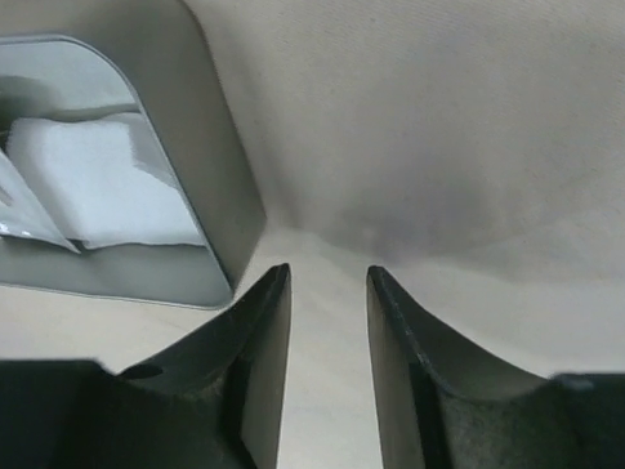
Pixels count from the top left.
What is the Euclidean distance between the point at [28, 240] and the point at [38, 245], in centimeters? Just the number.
0.6

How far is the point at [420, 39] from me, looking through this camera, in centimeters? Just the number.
10.8

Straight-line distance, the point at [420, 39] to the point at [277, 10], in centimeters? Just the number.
3.3

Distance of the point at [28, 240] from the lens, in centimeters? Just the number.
19.8

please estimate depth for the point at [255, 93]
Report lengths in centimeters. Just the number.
13.0

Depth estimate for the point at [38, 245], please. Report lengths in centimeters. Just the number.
19.5

